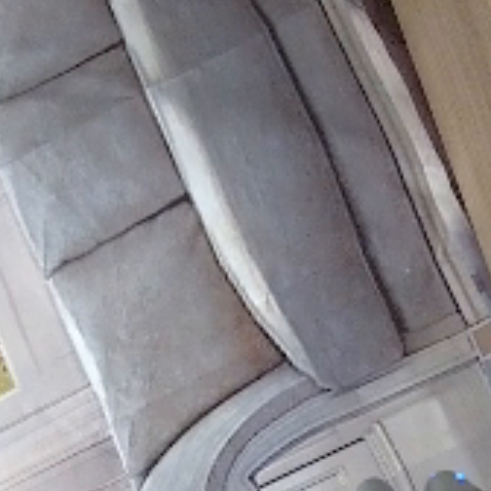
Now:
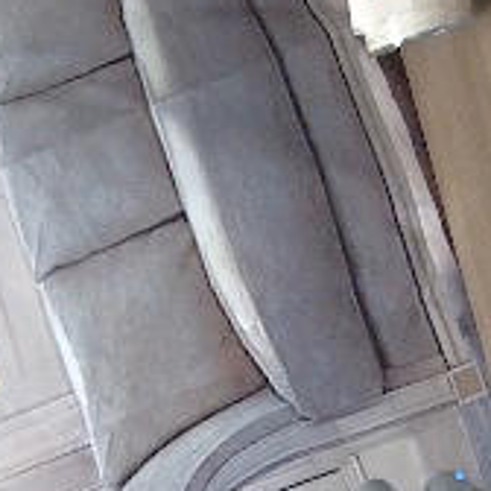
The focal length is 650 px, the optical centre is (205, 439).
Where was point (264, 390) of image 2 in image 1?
[282, 365]
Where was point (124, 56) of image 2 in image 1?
[114, 44]
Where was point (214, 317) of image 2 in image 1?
[226, 297]
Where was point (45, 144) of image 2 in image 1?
[43, 140]
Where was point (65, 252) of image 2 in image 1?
[72, 246]
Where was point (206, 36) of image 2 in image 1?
[195, 15]
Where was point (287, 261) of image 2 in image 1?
[296, 233]
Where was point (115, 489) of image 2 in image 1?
[139, 479]
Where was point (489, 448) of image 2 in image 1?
out of view
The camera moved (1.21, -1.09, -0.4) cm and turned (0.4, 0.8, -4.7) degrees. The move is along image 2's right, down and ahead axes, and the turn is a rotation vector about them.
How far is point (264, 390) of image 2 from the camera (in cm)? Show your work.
Match in image 1: (282, 365)
Lens distortion: small, but non-square pixels can throw off triangulation
Depth ≈ 58.4 cm
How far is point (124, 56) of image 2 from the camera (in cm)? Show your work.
Match in image 1: (114, 44)
Lens distortion: small, but non-square pixels can throw off triangulation
Depth ≈ 66.0 cm
